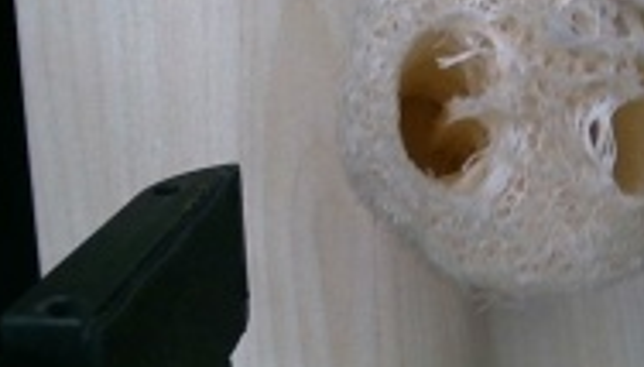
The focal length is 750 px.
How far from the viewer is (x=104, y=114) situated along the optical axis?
194 mm

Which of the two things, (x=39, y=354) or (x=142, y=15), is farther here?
(x=142, y=15)

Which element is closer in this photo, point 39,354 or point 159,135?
point 39,354

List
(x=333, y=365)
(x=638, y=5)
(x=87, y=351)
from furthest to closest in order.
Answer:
(x=333, y=365)
(x=638, y=5)
(x=87, y=351)

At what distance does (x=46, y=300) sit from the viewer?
2.86 inches

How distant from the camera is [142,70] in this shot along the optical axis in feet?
0.64

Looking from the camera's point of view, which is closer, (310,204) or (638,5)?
(638,5)

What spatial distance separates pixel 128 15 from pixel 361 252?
83 millimetres

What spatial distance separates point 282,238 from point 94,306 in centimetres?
11.8

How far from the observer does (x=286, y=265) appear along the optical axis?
0.615 feet

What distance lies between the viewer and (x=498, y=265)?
109mm

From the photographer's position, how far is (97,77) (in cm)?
19.5

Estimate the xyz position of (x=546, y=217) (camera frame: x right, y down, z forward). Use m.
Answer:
(0.033, 0.005, 0.107)

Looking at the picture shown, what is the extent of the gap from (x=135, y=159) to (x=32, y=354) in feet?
0.41

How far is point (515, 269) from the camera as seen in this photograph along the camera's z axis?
108 millimetres

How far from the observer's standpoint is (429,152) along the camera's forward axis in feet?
0.38

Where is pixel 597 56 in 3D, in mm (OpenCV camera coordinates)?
(40, -18, 103)

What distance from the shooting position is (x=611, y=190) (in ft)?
0.34

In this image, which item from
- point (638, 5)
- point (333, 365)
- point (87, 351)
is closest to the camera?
point (87, 351)

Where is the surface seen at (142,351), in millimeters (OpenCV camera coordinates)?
(-17, 16, 76)

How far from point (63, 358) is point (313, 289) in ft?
0.39

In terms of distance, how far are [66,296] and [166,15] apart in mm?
132
